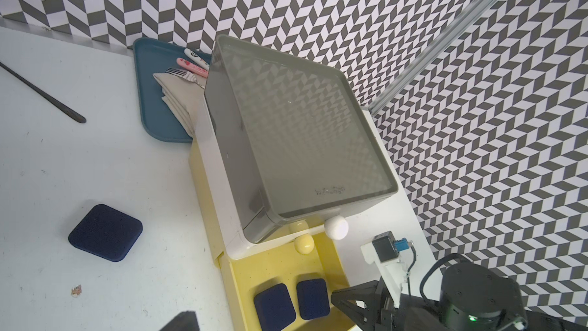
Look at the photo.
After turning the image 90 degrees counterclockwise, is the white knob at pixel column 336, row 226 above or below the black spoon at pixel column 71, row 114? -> above
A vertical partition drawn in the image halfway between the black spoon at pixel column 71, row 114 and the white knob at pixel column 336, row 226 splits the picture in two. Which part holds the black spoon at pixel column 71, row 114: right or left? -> left
